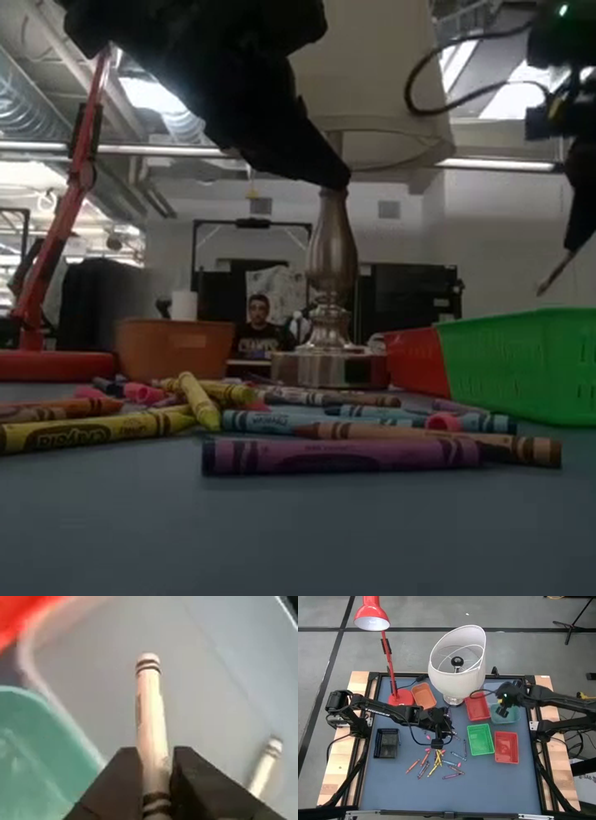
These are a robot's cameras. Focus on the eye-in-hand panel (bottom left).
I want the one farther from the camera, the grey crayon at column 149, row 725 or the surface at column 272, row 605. the surface at column 272, row 605
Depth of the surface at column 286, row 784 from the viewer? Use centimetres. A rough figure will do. 30 centimetres
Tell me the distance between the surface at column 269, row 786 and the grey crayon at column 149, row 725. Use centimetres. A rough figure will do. 19 centimetres
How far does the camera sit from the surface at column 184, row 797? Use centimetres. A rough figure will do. 9 centimetres
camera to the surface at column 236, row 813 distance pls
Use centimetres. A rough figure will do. 7 centimetres
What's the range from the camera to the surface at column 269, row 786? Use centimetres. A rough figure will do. 29 centimetres
